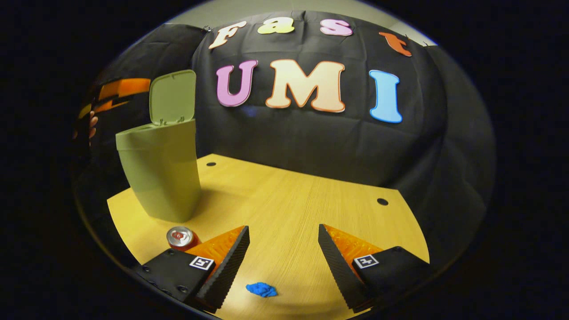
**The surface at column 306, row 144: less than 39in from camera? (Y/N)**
Y.

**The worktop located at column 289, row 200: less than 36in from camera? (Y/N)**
Y.

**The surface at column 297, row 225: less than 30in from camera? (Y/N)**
Y.

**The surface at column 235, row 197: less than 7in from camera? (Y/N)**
N.

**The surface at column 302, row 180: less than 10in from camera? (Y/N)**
N.

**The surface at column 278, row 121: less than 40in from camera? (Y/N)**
Y.

